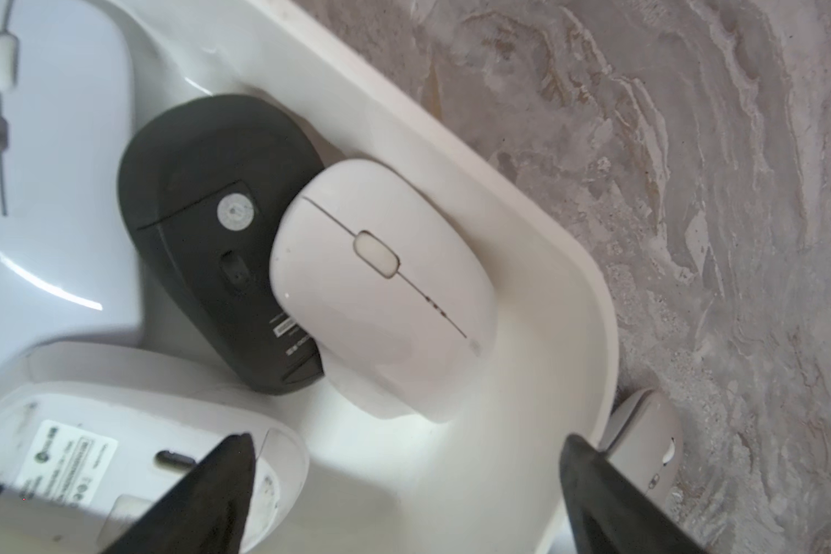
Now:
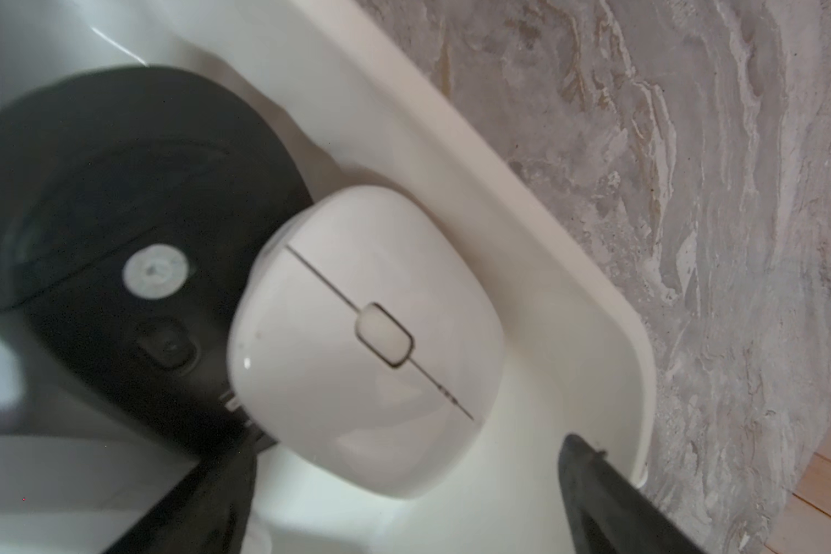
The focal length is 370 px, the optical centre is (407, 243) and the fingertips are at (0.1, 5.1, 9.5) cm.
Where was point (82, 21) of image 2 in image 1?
[179, 75]
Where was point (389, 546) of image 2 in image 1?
[415, 492]
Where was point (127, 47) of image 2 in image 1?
[205, 88]
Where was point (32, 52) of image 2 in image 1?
[150, 99]
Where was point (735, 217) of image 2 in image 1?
[748, 196]
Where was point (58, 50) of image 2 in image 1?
[163, 96]
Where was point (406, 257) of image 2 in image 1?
[394, 211]
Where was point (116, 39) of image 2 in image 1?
[199, 84]
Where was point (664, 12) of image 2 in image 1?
[633, 16]
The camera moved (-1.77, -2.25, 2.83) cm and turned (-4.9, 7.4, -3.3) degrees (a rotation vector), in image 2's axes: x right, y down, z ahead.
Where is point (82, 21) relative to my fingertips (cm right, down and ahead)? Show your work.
In image 1: (179, 75)
Lens distortion: small, but non-square pixels can throw off triangulation
Estimated depth ≈ 8.1 cm
Right of the camera ≈ -7.1 cm
Down from the camera ≈ -4.5 cm
Offset = (right, down, depth) - fingertips = (-7.1, -4.5, 8.1) - (0.1, 5.1, 9.5) = (-7.2, -9.6, -1.4) cm
If I closed now, would that point be between the fingertips? no
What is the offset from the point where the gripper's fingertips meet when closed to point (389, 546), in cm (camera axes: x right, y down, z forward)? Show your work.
In image 1: (415, 492)
Lens distortion: small
Without the rotation = (415, 492) rotated by (4.9, -7.4, 3.3) degrees = (355, 449)
Disparity in y = 449 - 546 = -97 px
Pixels from centre = 449 - 243 = 206 px
Depth = (focal length · move down - pixels from centre · move ahead) / disparity = (370 · (-2.25) - 206 · 2.83) / (-97) = (-832.5 - 582.98) / (-97) = -1415.48 / (-97) = 14.6 cm
Right of the camera ≈ -0.7 cm
Down from the camera ≈ 11.2 cm
Offset = (right, down, depth) - fingertips = (-0.7, 11.2, 14.6) - (0.1, 5.1, 9.5) = (-0.8, 6.1, 5.1) cm
If I closed now, would that point be between the fingertips? no
